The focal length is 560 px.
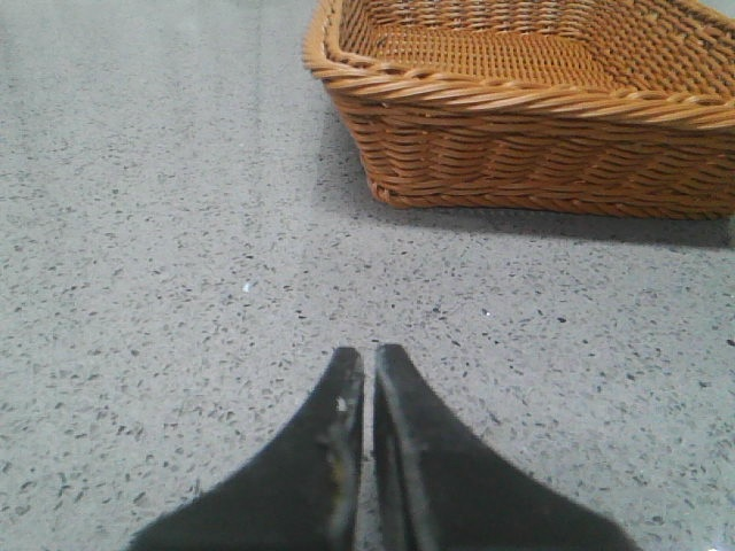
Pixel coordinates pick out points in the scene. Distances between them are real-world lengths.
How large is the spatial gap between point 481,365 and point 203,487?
0.090 m

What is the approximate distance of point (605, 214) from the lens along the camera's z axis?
0.862 feet

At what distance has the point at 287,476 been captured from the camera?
66 millimetres

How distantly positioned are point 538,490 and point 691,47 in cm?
36.4

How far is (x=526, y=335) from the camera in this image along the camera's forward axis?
195 mm

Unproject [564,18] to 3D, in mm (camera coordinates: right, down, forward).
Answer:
(164, -196, 479)

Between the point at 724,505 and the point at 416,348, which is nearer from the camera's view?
the point at 724,505

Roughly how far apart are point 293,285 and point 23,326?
0.283 ft

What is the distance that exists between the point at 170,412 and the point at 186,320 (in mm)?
37

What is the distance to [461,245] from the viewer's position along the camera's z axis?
23.7 cm

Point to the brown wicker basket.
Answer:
[540,109]

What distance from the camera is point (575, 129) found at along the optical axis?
0.208m

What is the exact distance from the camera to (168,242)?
222 millimetres

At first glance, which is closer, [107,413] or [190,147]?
[107,413]

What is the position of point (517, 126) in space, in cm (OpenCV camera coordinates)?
(5.5, -4.6, 20.9)

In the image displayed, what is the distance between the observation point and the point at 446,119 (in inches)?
8.24

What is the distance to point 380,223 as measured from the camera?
0.246m

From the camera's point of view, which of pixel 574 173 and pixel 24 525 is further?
pixel 574 173
